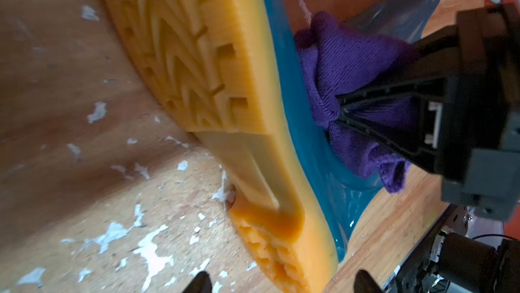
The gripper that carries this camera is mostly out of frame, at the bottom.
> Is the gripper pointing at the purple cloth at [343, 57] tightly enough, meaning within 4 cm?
nope
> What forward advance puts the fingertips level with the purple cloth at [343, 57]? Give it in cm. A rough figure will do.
That'd be 8 cm.
